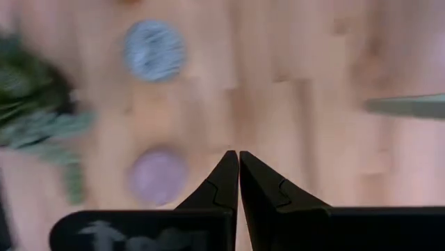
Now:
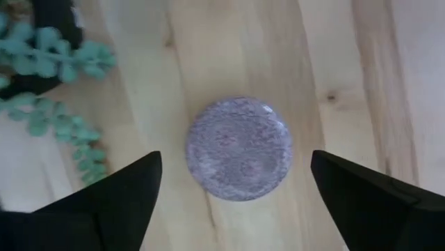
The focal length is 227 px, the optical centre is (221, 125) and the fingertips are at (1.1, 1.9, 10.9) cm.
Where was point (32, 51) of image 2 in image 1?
[53, 126]
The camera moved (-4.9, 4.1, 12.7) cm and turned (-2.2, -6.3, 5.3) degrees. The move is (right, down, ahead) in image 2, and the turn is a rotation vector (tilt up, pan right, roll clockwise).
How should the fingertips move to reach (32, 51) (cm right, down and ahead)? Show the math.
Same point in image 1: (53, 126)
Lens distortion: small
Without the rotation = (53, 126) rotated by (2.2, 6.3, -5.3) degrees = (89, 131)
Disparity in y = 131 - 51 = 80 px
Pixels from centre = 131 - 125 = 6 px
Depth = (focal length * move down - pixels from centre * move ahead) / disparity = (227 * 4.1 - 6 * 12.7) / 80 = (930.7 - 76.2) / 80 = 854.5 / 80 = 10.7 cm
Right of the camera: about -9.1 cm
Down from the camera: about -3.5 cm
Offset = (right, down, depth) - fingertips = (-9.1, -3.5, 10.7) - (1.1, 1.9, 10.9) = (-10.2, -5.4, -0.2) cm
Between the fingers? no
